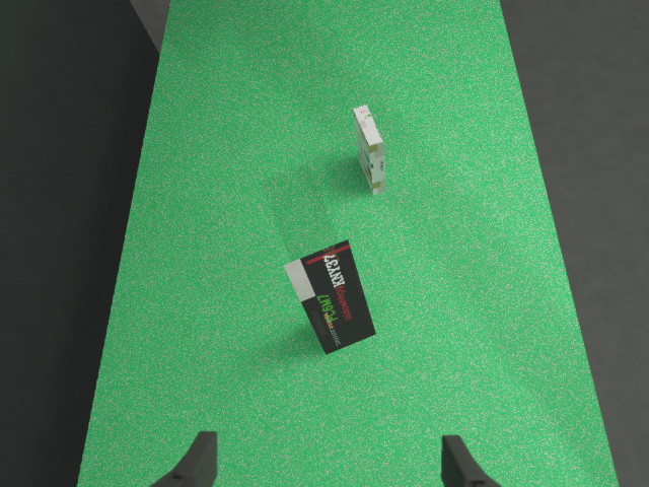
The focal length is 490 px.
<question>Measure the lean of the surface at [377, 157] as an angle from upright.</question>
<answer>0°.</answer>
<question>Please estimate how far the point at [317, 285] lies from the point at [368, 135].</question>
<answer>21cm.</answer>
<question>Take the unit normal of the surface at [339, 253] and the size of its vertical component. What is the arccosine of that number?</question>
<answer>74°.</answer>
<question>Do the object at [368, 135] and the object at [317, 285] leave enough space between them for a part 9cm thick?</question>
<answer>Yep.</answer>
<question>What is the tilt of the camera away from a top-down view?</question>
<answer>27°.</answer>
